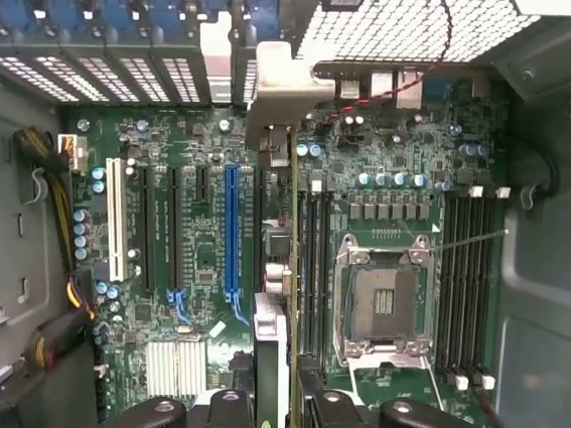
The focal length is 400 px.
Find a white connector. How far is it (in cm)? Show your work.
Location: (115, 166)
Endpoints: (115, 158), (119, 281)
Size in pixels = √((119 - 115)² + (281 - 158)²) = 123 px
Actual size ≈ 8.5 cm
Distance = focal length × actual size / size in pixels = 400 × 8.5 / 123 = 27.6 cm
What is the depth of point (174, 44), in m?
0.176
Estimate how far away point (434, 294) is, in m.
0.304
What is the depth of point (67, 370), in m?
0.242
